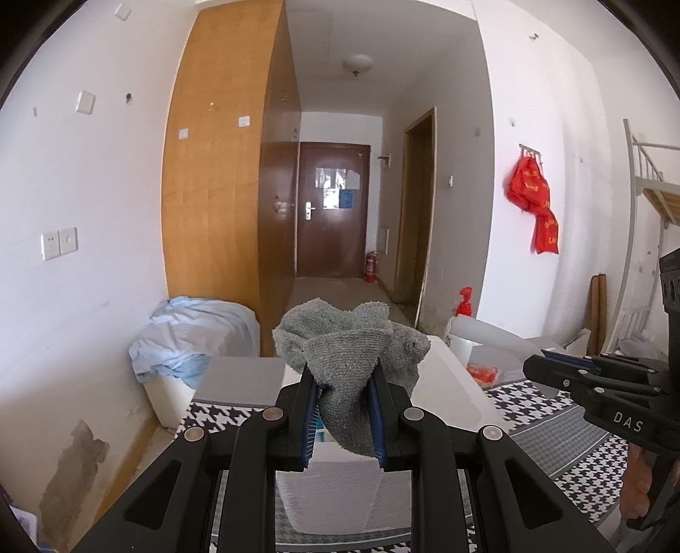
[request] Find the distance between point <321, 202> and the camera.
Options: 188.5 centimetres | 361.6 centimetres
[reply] 361.6 centimetres
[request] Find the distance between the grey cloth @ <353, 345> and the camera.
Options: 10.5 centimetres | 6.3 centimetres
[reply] 10.5 centimetres
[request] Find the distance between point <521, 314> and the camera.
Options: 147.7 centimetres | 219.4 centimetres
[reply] 147.7 centimetres
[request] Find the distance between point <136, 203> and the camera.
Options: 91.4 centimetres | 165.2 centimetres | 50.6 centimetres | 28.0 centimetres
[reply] 91.4 centimetres
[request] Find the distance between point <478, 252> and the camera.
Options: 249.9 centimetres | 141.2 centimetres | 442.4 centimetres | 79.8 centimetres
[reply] 141.2 centimetres
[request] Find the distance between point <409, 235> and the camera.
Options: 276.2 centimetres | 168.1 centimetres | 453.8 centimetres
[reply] 276.2 centimetres
